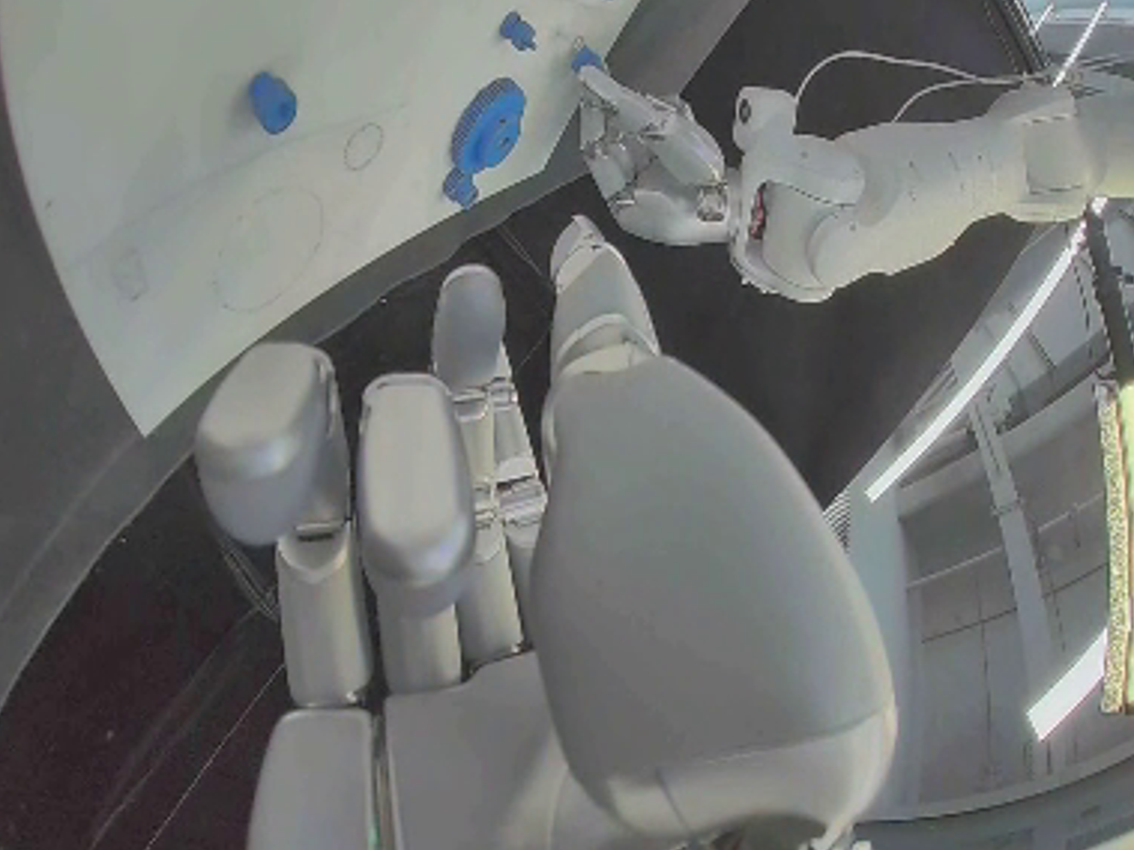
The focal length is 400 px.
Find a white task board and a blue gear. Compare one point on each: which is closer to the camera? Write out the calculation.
White task board: pixel (369, 10), depth ≈ 10.6 cm
Blue gear: pixel (489, 124), depth ≈ 23.0 cm
Compare the depths: 10.6 < 23.0
Closer to the camera: white task board
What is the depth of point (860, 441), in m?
1.13
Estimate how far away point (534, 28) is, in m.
0.21
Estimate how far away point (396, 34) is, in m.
0.13
